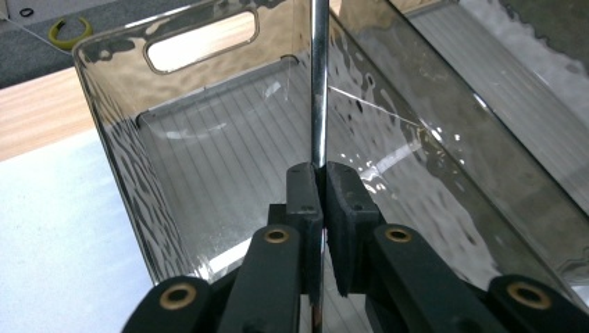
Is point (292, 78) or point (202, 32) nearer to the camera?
point (202, 32)

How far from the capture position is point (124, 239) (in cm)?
20.4

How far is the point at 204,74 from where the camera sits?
0.815 feet

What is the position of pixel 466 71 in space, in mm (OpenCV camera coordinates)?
(159, -89, 278)

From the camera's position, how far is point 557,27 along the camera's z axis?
24.9cm

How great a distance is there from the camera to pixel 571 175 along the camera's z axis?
0.237 meters

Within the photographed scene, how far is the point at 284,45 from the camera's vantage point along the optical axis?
261mm

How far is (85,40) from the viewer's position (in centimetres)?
17.7

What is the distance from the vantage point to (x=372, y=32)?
0.230 metres

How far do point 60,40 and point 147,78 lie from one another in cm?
131.1

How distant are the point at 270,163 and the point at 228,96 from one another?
72 mm

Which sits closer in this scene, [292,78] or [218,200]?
[218,200]

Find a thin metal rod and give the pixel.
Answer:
(320, 83)

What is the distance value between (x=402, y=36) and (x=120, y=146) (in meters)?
0.190

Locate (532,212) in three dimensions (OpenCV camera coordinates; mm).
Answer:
(133, 26, 167)

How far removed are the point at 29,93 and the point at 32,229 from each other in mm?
143

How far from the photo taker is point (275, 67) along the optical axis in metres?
0.270

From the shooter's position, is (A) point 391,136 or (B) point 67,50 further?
(B) point 67,50
